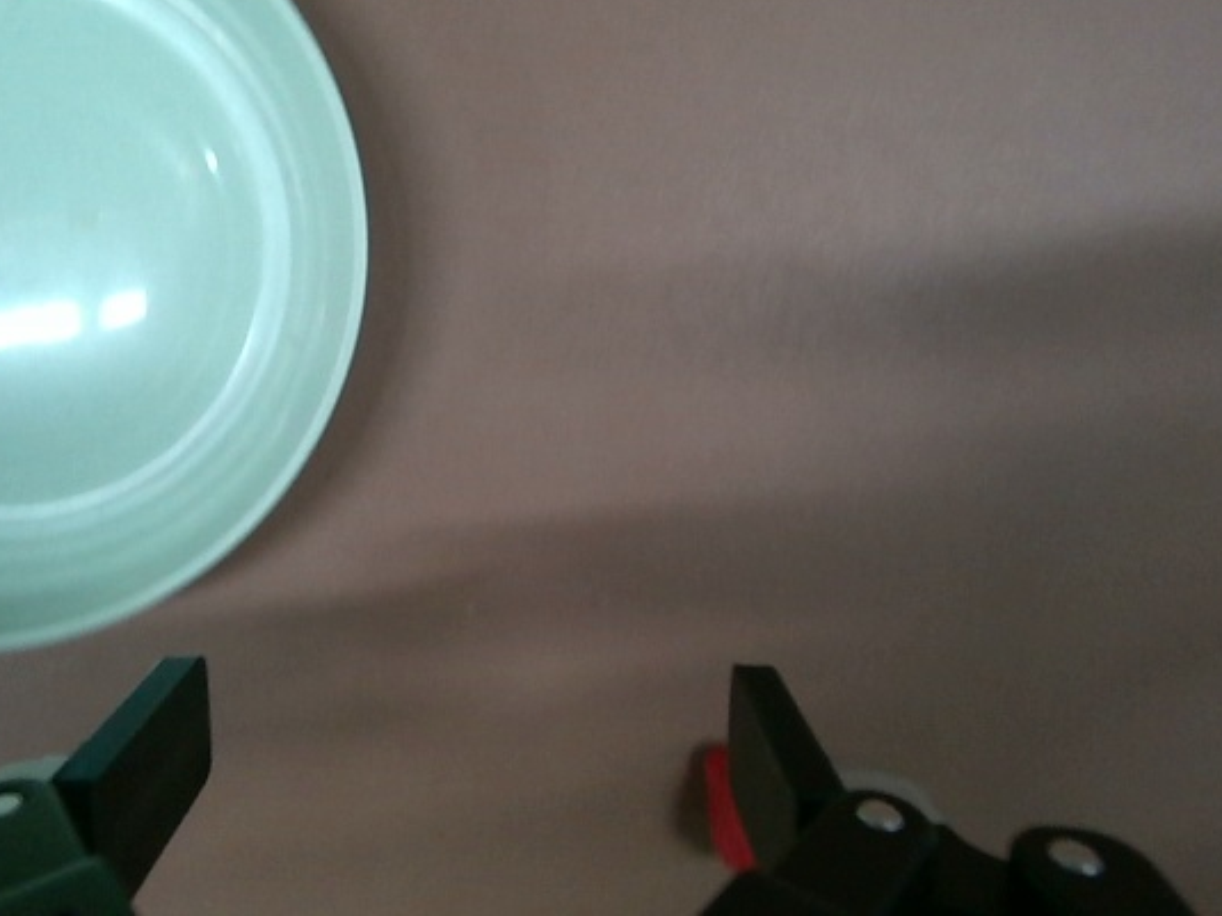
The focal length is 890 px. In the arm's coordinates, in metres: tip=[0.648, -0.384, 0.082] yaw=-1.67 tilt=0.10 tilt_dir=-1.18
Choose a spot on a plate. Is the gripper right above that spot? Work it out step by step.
Plate: at (78, 195)
Going straight down, the gripper lands at: (462, 586)
Gap right in the image ~ -0.098 m
Gap up in the image ~ 0.110 m
Image right, in the arm's axes = (cos(yaw), sin(yaw)) = (cos(-1.67), sin(-1.67)) = (-0.099, -0.995)
Image up, in the arm's axes = (-sin(yaw), cos(yaw)) = (0.995, -0.099)
Move = gap right * image right + gap up * image up = -0.098 * (-0.099, -0.995) + 0.110 * (0.995, -0.099) = (0.119, 0.087) m
New position = tip + move = (0.648, -0.384) + (0.119, 0.087) = (0.767, -0.297) m
Distance to move = sqrt(0.119**2 + 0.087**2) = 0.147 m
Lined up (within 0.02 m)? 0.147 >= 0.02, so no
